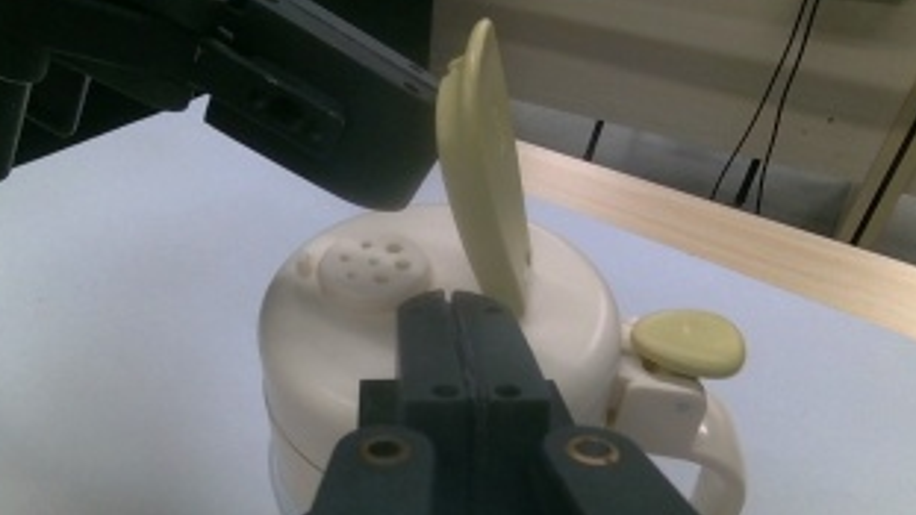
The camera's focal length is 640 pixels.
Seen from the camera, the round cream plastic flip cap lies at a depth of 11.0 cm.
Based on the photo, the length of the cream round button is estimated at 2.1 cm.
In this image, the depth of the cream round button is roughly 12.7 cm.
